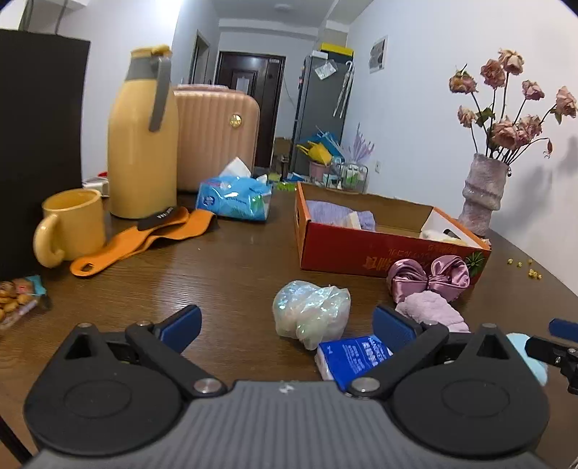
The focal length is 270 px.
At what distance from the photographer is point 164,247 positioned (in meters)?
0.358

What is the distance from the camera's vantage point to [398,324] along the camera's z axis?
10.9 centimetres

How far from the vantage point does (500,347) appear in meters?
0.066

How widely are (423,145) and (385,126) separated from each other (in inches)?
23.58

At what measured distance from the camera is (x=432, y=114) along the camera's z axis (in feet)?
3.971

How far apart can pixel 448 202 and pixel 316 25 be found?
3897 millimetres

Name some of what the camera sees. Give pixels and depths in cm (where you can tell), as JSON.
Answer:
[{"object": "rolled lilac towel", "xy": [430, 314], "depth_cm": 24.3}, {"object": "orange cardboard box", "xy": [383, 249], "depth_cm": 34.7}, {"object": "blue tissue pack", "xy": [350, 355], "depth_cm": 19.9}, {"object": "clear plastic bag ball", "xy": [311, 314]}, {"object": "purple cloth", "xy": [336, 213], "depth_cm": 50.3}, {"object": "yellow jug", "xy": [143, 141], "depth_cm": 37.0}]

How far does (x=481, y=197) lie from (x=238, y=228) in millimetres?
668

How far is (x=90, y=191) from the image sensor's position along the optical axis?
31.8cm

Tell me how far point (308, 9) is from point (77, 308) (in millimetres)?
4158

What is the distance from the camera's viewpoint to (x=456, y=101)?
0.989m

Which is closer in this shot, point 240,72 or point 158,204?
point 158,204

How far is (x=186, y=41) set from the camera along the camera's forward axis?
2.321m

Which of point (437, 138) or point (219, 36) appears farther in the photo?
point (219, 36)

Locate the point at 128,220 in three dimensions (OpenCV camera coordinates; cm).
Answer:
(-28.0, -3.5, 41.4)

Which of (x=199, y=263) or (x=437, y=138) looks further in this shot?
(x=437, y=138)

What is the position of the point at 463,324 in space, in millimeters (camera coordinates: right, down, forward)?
(183, 88, 228)

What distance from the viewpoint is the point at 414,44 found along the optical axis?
1.296 m
